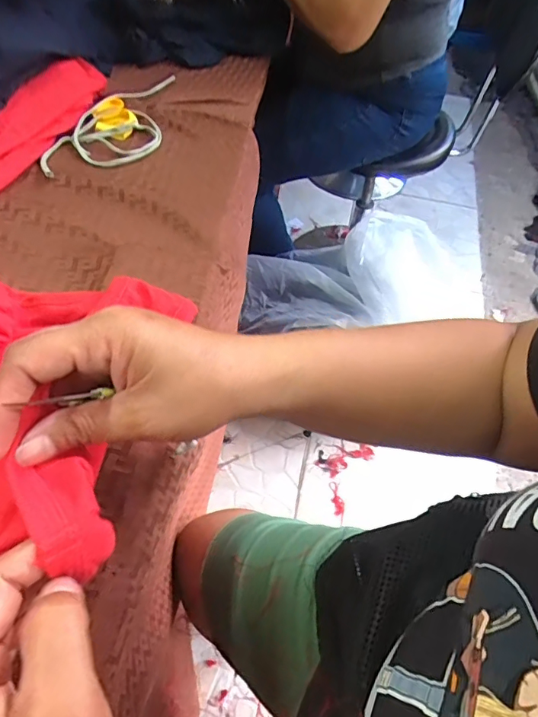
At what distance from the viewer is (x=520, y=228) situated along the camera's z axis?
1749 mm

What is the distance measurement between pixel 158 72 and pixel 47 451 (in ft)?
2.435

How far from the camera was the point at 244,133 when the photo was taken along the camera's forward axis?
662mm

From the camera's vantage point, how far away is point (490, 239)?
5.580 ft

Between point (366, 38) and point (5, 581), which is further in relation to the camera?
point (366, 38)

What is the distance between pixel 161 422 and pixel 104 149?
512 millimetres

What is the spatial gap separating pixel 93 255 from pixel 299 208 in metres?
1.358

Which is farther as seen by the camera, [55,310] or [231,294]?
[231,294]

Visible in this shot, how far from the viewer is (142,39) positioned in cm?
76.0

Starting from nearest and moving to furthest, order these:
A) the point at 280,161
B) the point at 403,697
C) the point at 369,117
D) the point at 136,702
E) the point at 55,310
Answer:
the point at 403,697
the point at 136,702
the point at 55,310
the point at 369,117
the point at 280,161

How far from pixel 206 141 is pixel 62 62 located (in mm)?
215

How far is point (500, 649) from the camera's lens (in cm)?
18.1

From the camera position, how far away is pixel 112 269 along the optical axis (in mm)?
454

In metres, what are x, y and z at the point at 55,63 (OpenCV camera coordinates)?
(-0.279, -0.385, 0.620)

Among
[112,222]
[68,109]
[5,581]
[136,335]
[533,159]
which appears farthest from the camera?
[533,159]

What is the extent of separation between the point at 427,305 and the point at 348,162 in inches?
22.30

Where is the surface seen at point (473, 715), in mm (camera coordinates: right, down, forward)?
(75, 131, 175)

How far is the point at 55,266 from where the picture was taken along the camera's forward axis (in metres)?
0.473

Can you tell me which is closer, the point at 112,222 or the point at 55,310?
the point at 55,310

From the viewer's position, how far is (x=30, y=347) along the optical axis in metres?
0.192

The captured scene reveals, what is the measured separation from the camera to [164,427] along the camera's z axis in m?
0.208

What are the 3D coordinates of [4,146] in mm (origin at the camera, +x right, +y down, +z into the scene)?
(-310, -249, 557)

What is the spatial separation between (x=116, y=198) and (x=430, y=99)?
30.89 inches
